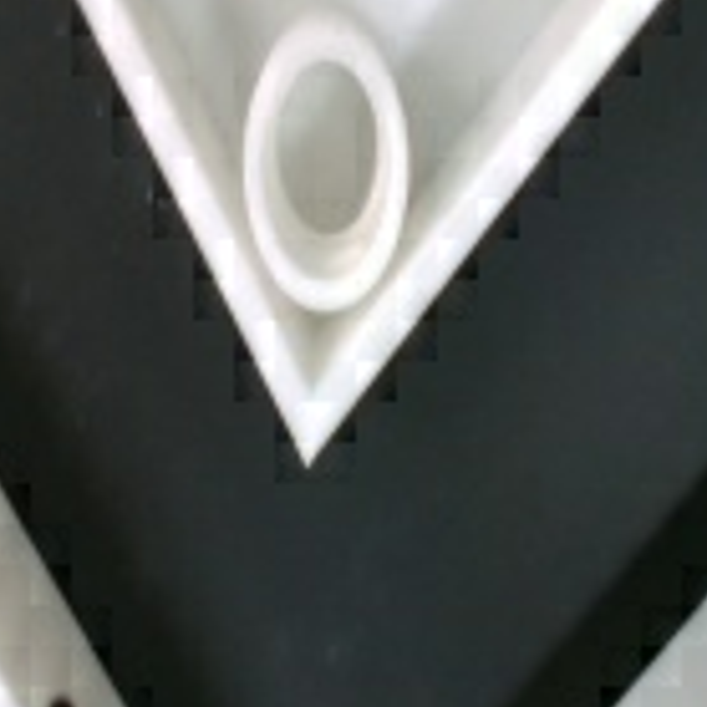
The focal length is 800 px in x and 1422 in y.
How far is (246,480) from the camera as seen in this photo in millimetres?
201

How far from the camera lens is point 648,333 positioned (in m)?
0.198

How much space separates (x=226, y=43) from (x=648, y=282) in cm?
10.6

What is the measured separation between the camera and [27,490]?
0.201m

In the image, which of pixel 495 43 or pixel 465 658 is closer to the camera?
pixel 495 43

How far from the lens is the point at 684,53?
18.7 cm

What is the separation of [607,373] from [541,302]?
2.0 centimetres

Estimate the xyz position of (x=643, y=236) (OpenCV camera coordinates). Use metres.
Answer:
(0.070, -0.016, 0.194)

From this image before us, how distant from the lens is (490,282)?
0.194 m

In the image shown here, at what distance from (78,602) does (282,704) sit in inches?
2.13

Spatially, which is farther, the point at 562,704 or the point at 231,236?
the point at 562,704

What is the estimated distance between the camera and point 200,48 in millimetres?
184

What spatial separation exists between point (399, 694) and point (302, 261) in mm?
76

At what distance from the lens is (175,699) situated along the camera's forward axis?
211mm

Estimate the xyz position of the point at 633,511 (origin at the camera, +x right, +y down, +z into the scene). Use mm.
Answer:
(72, 23, 205)

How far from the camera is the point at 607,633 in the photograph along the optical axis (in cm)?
21.1

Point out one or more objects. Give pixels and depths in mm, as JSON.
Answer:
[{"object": "round socket", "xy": [328, 175], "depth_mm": 187}]

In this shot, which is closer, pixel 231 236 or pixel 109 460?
pixel 231 236
